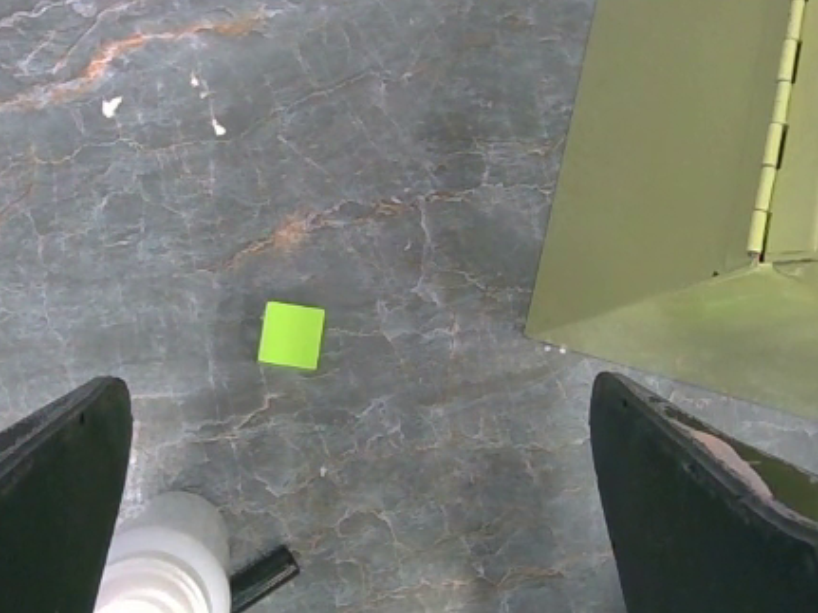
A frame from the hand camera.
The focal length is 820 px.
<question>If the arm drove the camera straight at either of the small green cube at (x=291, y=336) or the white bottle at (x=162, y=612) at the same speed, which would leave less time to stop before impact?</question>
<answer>the white bottle</answer>
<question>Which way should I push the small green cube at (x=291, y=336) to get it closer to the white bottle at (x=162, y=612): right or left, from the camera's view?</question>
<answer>left</answer>
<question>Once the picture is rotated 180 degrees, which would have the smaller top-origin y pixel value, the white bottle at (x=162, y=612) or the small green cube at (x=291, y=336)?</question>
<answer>the white bottle</answer>
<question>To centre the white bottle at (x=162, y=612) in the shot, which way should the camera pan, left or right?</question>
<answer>left</answer>
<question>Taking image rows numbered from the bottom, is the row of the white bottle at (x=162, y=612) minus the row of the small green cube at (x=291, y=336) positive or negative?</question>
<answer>negative</answer>
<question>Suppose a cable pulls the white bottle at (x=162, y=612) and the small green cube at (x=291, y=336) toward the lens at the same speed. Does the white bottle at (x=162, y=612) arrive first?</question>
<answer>yes</answer>
